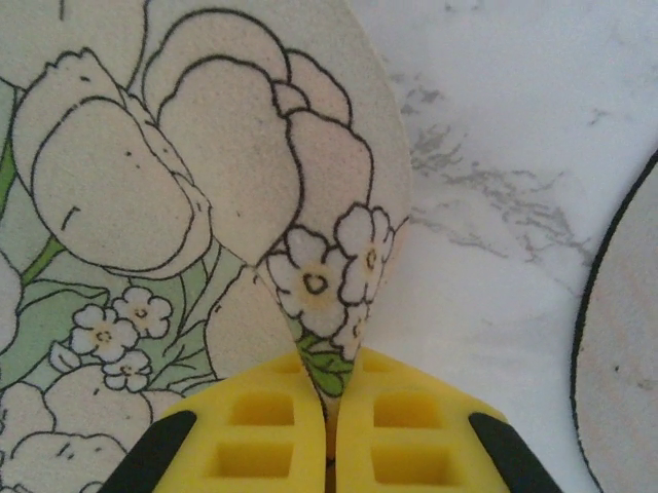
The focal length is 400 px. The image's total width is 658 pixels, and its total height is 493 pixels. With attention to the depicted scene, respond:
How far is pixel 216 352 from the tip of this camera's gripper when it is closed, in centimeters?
3.0

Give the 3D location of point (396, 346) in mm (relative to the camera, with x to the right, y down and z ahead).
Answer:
(17, 25, 100)

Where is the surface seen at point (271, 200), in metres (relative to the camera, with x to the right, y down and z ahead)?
(-0.010, -0.008, 0.071)

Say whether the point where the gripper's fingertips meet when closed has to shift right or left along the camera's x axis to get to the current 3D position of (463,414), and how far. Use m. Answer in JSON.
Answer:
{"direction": "right", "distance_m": 0.021}

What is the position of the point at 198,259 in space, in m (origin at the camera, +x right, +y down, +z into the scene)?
(-0.031, 0.003, 0.097)

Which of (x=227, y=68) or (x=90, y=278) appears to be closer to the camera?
(x=227, y=68)

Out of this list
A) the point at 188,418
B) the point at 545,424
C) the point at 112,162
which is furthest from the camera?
the point at 545,424

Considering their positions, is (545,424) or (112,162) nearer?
(112,162)

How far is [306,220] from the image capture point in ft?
0.23

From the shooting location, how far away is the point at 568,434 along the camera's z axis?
0.359ft

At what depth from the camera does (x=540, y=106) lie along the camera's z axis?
0.09 meters

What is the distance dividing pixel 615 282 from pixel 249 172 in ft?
0.30

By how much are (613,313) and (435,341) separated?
46mm

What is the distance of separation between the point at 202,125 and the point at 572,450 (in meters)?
0.13

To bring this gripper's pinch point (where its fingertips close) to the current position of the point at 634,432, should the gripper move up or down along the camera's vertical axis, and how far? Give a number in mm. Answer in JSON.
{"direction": "down", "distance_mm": 22}

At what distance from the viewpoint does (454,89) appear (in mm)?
87

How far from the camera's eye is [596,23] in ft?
0.28

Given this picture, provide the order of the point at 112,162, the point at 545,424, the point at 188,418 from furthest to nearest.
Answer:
the point at 545,424, the point at 112,162, the point at 188,418

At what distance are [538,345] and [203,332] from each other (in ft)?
0.28

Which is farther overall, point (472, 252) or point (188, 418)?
point (472, 252)

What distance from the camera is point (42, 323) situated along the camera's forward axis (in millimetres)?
99

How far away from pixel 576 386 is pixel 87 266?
12.8cm

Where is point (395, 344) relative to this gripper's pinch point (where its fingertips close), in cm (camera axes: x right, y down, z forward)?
(1.6, -0.5, 0.4)

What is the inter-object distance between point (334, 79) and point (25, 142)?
70 mm

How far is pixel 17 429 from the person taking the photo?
4.09 inches

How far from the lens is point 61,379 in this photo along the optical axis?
0.10 m

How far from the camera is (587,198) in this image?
0.311 feet
